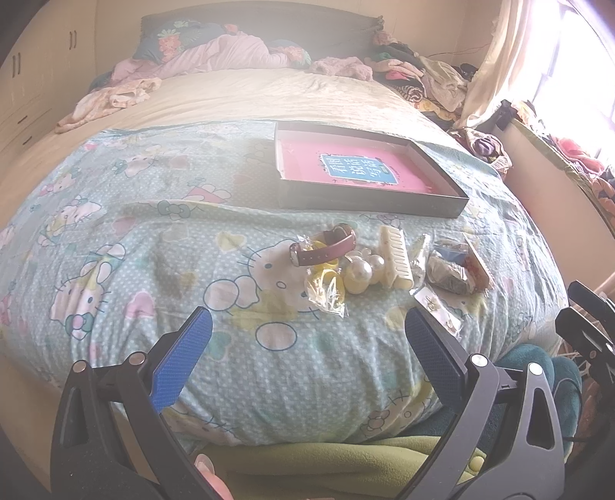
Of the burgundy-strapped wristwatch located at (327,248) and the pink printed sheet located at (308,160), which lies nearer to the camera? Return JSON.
{"estimate": "burgundy-strapped wristwatch"}
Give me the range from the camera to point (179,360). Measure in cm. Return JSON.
{"estimate_cm": 7.5}
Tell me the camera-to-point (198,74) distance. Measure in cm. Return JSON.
{"estimate_cm": 102.1}
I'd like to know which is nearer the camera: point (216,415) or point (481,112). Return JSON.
{"estimate": "point (216,415)"}
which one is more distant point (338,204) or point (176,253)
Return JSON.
{"estimate": "point (338,204)"}
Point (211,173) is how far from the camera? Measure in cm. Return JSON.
{"estimate_cm": 31.8}
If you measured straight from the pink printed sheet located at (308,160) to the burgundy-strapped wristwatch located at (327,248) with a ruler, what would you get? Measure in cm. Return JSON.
{"estimate_cm": 22.4}
